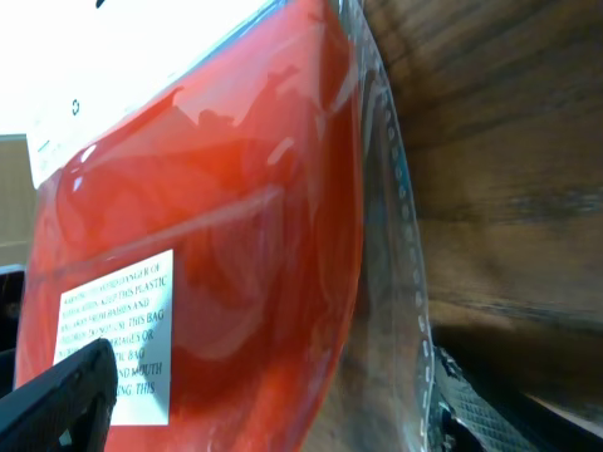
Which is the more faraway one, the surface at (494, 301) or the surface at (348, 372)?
the surface at (348, 372)
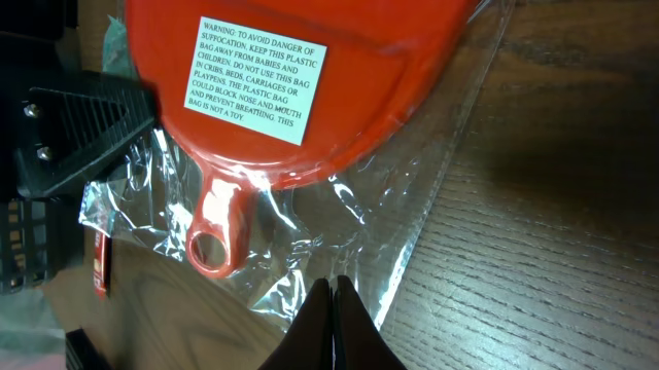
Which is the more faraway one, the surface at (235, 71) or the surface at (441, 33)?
the surface at (235, 71)
